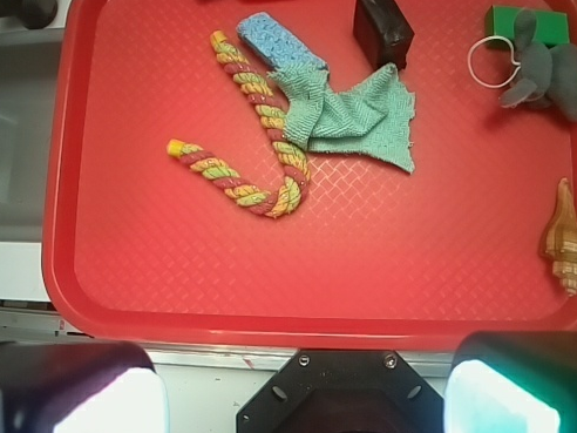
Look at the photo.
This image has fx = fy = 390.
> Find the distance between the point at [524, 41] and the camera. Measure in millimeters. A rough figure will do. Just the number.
283
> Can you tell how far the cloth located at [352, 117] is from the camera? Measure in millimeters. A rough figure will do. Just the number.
295
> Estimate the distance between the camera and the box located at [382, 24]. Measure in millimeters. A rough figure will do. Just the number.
284
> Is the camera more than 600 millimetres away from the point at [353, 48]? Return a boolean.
false
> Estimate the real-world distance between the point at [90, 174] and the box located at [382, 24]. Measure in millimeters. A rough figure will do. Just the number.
258
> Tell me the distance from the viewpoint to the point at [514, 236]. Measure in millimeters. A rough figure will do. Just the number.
300
